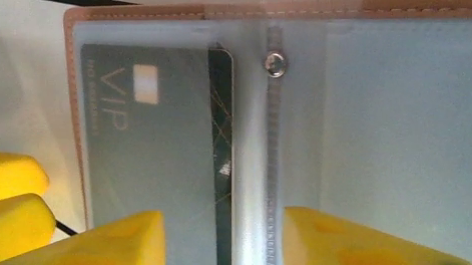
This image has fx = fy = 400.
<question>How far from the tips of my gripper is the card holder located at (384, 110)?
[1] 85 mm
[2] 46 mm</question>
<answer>[2]</answer>
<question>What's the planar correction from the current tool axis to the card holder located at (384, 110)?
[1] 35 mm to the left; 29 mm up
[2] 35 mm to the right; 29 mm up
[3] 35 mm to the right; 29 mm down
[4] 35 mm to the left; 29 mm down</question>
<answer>[2]</answer>
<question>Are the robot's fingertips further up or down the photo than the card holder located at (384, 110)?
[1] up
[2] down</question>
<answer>[2]</answer>
